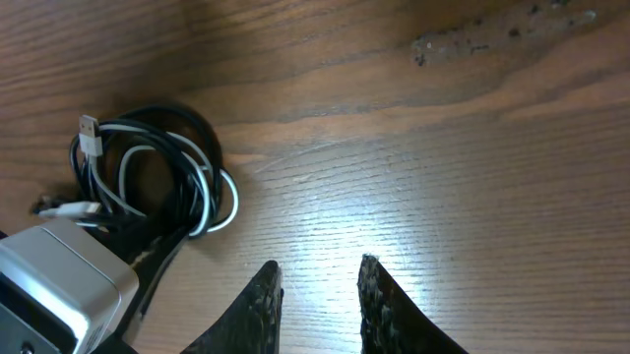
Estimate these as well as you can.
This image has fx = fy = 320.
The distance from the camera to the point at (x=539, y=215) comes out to 17.8 centimeters.
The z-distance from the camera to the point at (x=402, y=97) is 17.9 centimeters.
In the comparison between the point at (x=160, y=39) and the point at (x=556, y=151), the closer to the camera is the point at (x=556, y=151).
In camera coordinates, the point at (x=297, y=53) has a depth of 18.6 centimeters.
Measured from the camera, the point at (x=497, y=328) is 20.3 centimeters away.
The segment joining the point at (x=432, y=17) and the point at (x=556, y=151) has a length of 9.7 centimeters.
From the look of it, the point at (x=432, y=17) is 16.4 centimeters from the camera.
